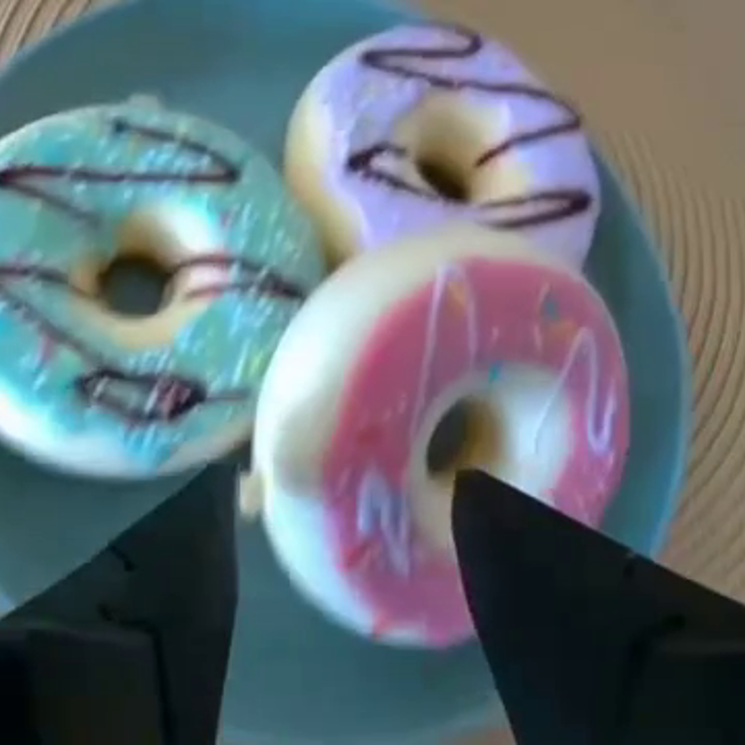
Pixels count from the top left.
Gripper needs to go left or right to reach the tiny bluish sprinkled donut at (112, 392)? left
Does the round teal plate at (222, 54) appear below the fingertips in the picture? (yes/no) no
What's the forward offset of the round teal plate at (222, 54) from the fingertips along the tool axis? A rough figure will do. 10 centimetres
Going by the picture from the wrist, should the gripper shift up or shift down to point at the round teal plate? up
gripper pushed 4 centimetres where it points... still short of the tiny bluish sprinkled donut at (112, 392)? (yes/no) no
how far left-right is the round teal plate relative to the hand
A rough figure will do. left by 3 centimetres
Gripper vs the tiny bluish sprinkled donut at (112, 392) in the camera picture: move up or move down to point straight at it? up
